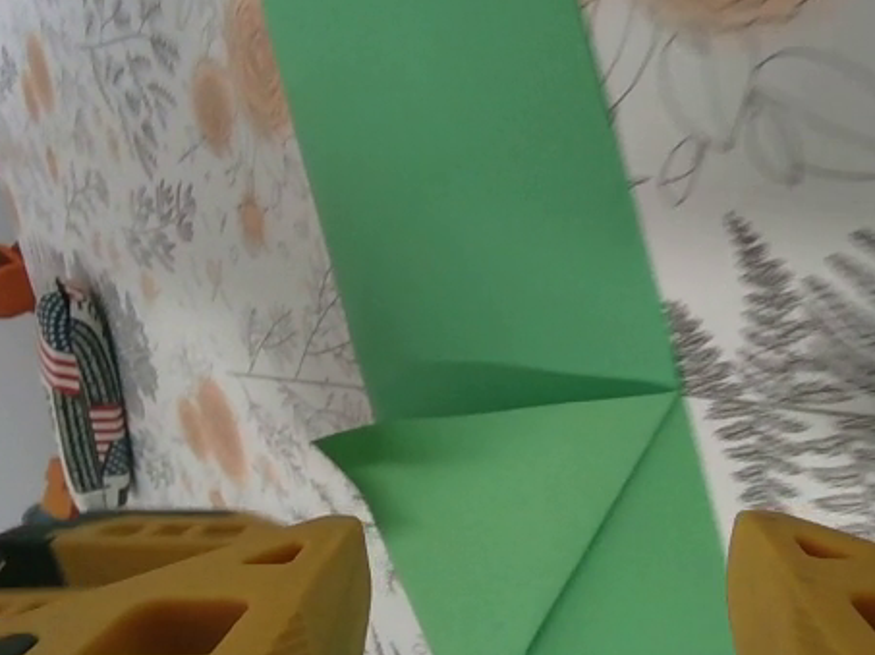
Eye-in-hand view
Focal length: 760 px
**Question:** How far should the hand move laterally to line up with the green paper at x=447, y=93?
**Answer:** 0.020 m left

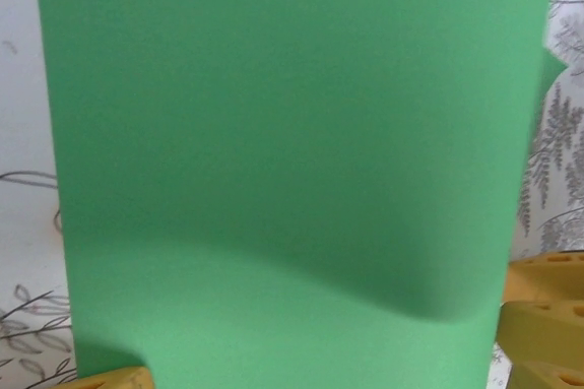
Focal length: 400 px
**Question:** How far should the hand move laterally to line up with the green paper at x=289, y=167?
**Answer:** 0.010 m left

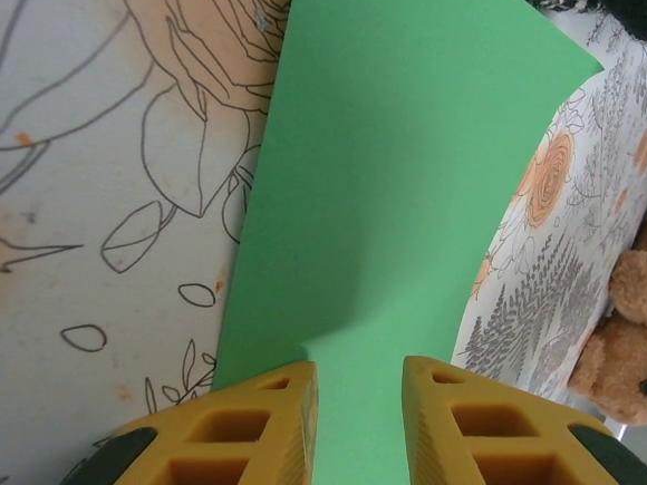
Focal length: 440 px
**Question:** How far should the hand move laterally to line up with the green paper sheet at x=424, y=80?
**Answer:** 0.012 m right

